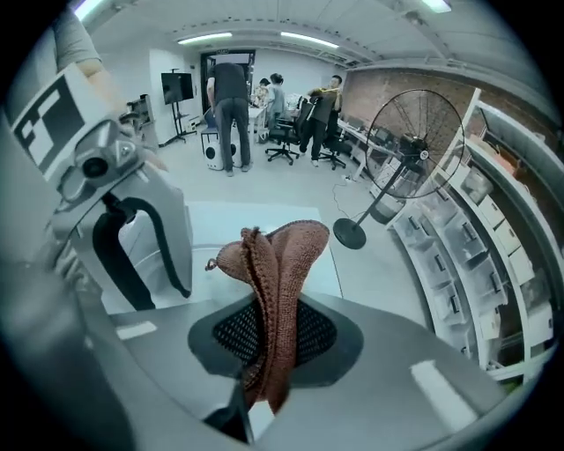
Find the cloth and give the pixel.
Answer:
(279,265)

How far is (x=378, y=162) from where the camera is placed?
6.664 ft

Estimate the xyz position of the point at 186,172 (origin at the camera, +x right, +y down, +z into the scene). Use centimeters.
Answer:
(-148.7, -79.1, 175.6)

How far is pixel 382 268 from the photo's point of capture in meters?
1.18

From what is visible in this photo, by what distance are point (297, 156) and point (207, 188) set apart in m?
1.76

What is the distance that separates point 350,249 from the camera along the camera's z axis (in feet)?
4.19

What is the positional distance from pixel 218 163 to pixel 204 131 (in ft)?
2.43

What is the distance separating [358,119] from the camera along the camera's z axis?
2.69m

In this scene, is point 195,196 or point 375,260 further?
point 195,196

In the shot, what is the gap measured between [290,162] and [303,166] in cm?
24.9

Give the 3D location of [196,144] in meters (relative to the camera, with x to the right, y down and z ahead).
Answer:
(-1.893, -1.731, 2.415)

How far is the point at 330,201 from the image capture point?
174.9 centimetres

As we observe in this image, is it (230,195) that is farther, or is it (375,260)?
(230,195)

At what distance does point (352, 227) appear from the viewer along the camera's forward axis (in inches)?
53.35

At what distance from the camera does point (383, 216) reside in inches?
59.94

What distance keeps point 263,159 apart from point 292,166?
0.52 meters

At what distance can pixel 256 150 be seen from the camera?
2473mm

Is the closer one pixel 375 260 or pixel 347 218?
pixel 375 260
